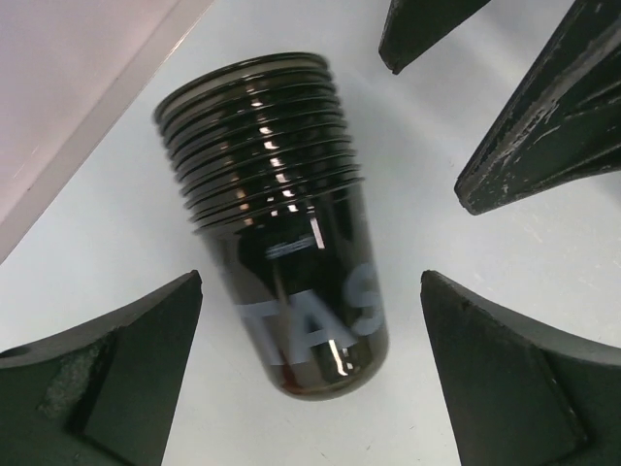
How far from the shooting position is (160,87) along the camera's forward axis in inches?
9.87

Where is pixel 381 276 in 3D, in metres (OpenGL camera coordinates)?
(0.040, -0.024, -0.223)

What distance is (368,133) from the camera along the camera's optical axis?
224mm

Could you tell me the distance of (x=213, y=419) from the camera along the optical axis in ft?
0.802

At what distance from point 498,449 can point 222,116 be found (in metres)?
0.137

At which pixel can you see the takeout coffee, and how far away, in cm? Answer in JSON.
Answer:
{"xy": [282, 244], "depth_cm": 15.1}

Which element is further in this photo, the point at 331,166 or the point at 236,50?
the point at 236,50

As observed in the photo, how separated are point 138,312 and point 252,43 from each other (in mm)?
197

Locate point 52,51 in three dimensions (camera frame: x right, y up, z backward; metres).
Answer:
(-0.157, 0.110, -0.225)

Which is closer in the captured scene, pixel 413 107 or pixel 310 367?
pixel 310 367

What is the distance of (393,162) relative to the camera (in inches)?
8.71

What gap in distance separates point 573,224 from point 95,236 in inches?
11.72

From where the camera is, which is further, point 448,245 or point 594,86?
point 448,245

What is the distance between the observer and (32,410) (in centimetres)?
6.0

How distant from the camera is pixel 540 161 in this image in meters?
0.095

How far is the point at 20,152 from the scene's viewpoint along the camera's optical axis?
10.28 inches

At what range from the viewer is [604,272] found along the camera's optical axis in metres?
0.200

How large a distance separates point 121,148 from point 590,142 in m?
0.261
